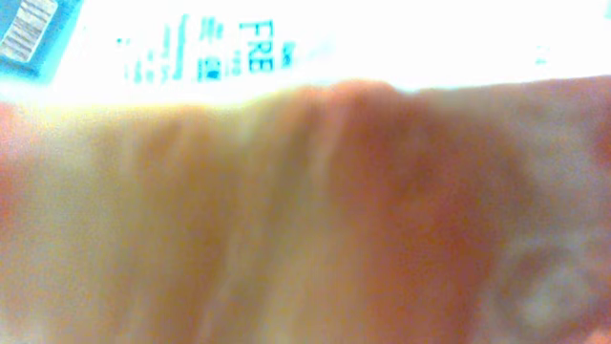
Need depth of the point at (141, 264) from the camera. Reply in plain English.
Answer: Approximately 96 mm.
